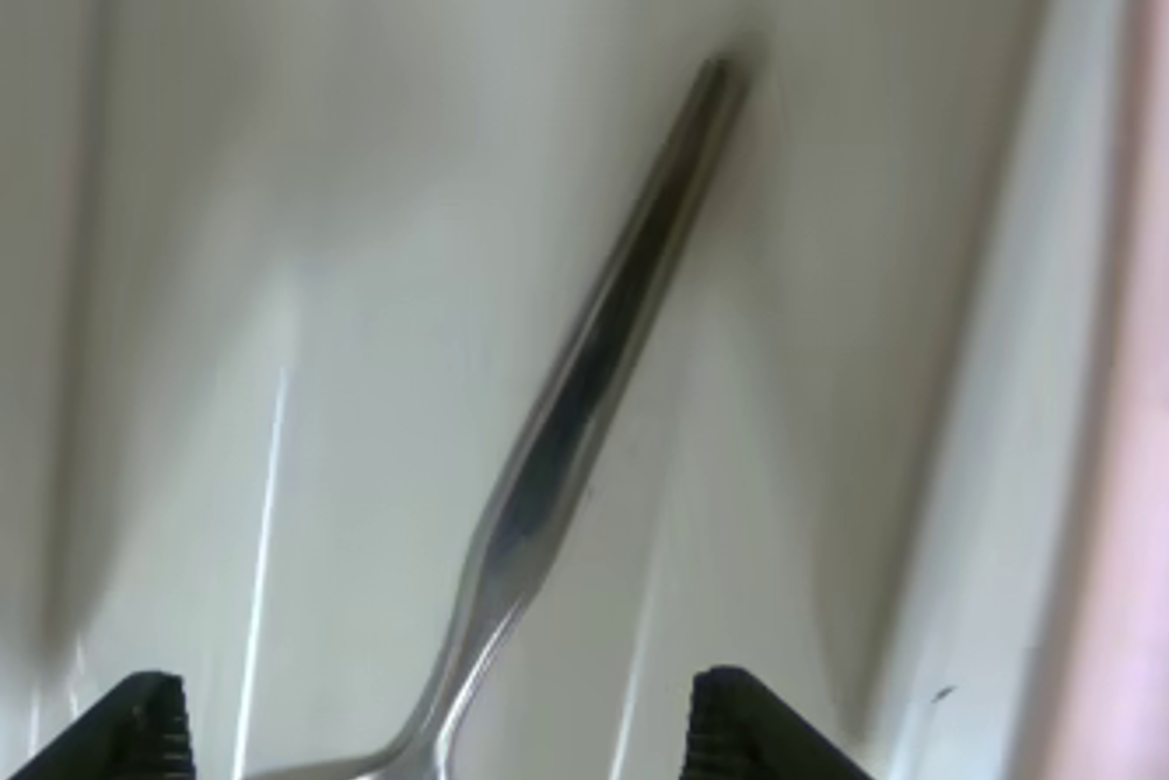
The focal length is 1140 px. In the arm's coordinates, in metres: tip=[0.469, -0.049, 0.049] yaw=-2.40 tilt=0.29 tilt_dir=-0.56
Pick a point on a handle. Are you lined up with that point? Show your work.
Handle: at (561, 442)
Going straight down, the gripper lands at: (467, 533)
Gap right in the image ≈ 0.011 m
Gap up in the image ≈ 0.013 m
Image right, in the arm's axes = (cos(yaw), sin(yaw)) = (cos(-2.40), sin(-2.40)) = (-0.737, -0.675)
Image up, in the arm's axes = (-sin(yaw), cos(yaw)) = (0.675, -0.737)
Move = gap right × image right + gap up × image up = 0.011 × (-0.737, -0.675) + 0.013 × (0.675, -0.737) = (0.001, -0.017) m
Target = tip + move = (0.469, -0.049) + (0.001, -0.017) = (0.470, -0.066) m
Length of the move = √(0.001² + (-0.017)²) = 0.017 m
Lined up (within 0.02 m)? 0.017 < 0.02, so yes
